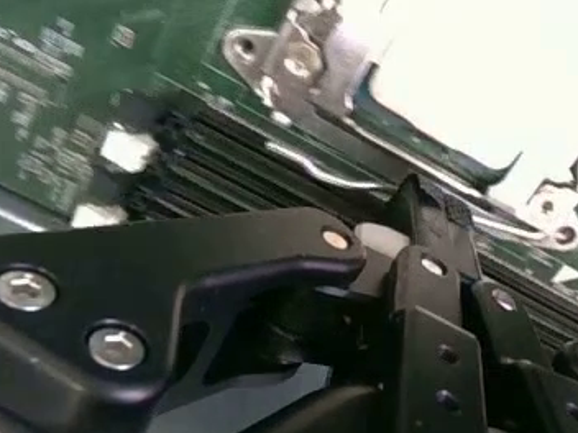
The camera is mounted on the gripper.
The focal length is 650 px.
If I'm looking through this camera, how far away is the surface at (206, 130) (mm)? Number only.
162
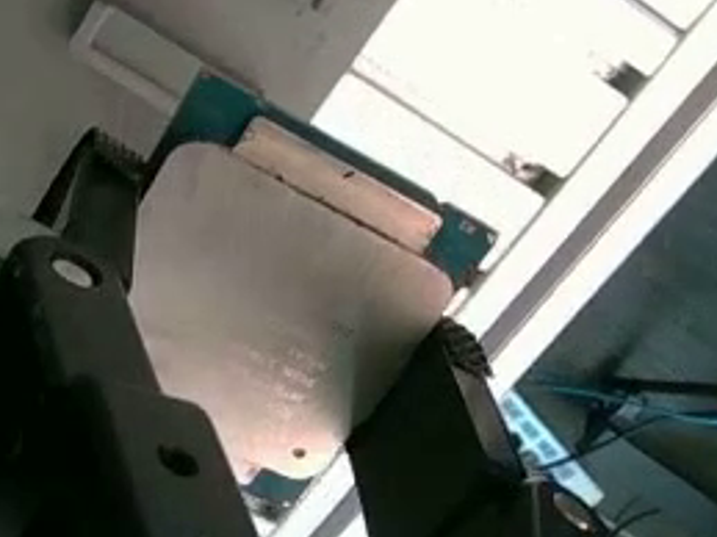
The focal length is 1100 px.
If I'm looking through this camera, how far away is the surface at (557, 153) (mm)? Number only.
367
